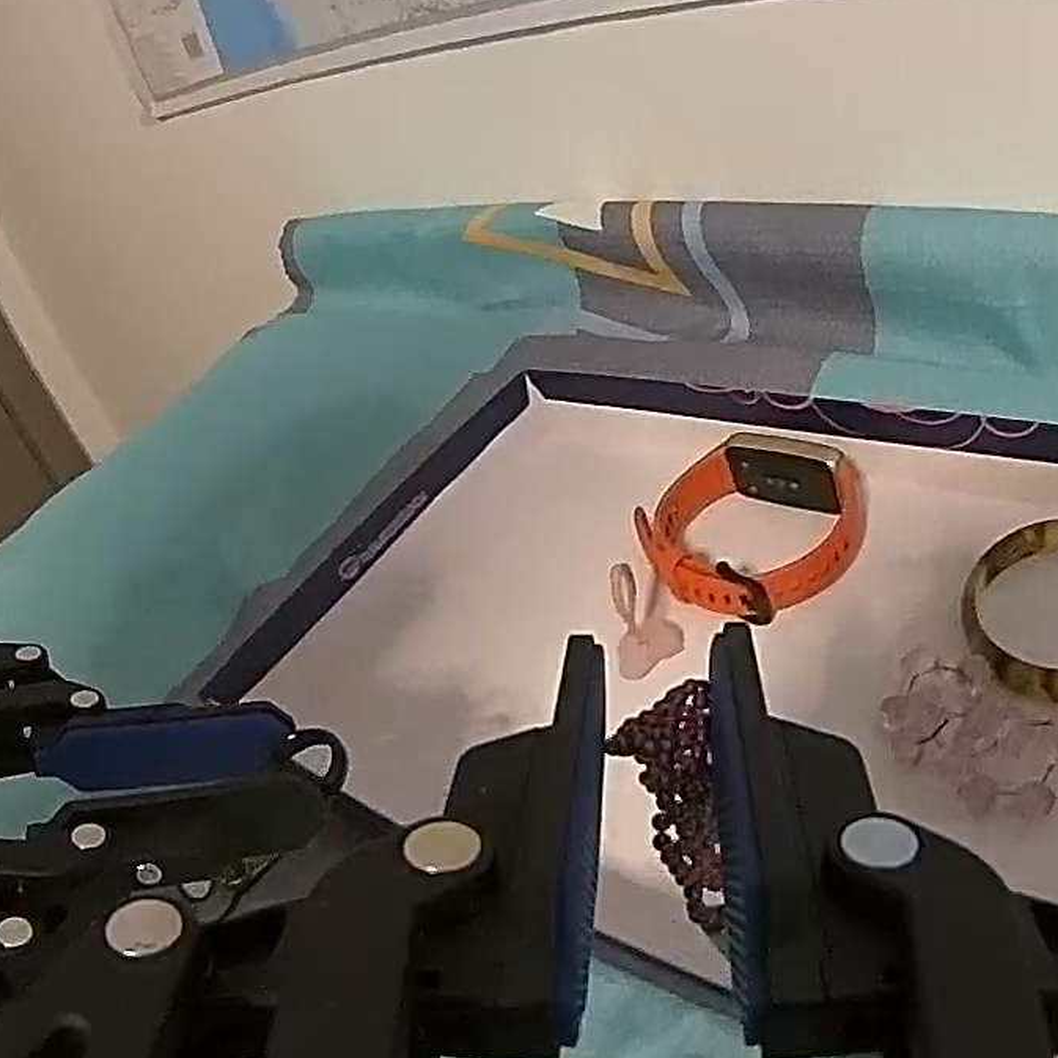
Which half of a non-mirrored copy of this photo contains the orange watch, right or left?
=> Right
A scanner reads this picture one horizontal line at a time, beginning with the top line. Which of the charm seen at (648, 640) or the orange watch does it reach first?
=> The orange watch
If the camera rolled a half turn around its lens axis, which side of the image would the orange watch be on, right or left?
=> Left
